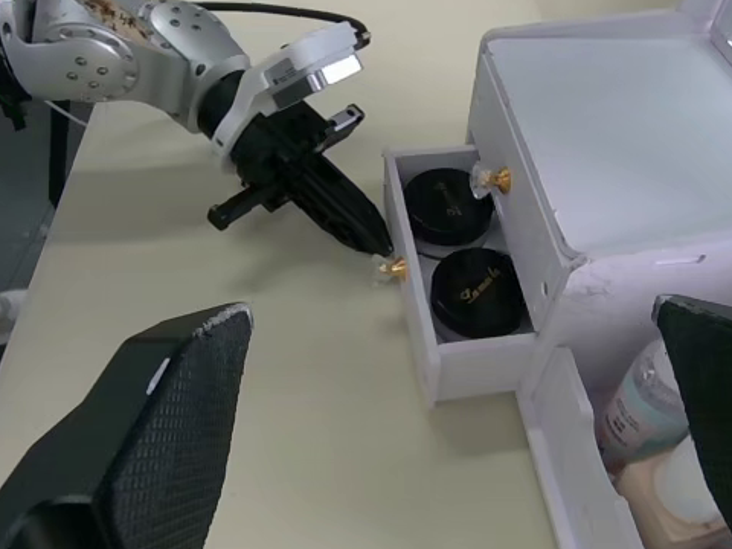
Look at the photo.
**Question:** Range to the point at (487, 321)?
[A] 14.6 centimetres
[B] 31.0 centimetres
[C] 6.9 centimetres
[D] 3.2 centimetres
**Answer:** [B] 31.0 centimetres

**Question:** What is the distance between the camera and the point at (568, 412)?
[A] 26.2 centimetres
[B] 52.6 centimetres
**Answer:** [A] 26.2 centimetres

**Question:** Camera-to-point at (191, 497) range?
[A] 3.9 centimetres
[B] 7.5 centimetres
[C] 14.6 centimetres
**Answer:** [B] 7.5 centimetres

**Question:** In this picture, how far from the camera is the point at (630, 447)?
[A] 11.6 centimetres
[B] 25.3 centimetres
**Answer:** [B] 25.3 centimetres

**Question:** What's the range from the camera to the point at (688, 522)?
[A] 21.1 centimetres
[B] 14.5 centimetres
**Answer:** [A] 21.1 centimetres

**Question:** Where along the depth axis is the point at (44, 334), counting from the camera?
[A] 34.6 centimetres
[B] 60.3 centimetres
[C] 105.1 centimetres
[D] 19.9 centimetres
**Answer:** [A] 34.6 centimetres

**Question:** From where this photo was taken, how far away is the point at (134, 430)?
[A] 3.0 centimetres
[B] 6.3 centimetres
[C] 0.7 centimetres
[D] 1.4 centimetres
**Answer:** [B] 6.3 centimetres

